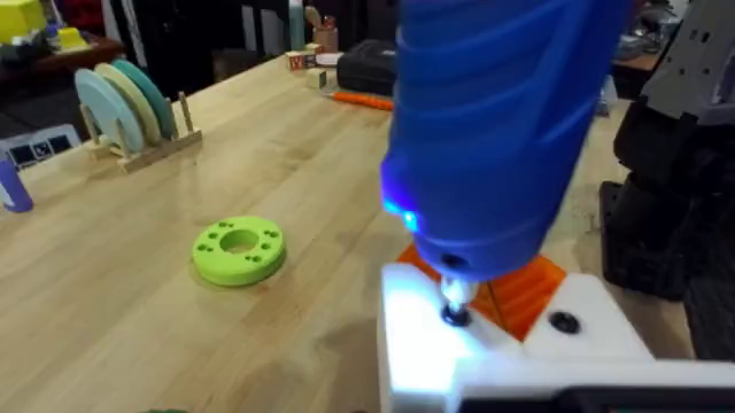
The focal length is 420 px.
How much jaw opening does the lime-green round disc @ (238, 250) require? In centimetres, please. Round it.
Roughly 8 centimetres.
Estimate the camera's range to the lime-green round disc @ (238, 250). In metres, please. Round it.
0.43 metres or so.
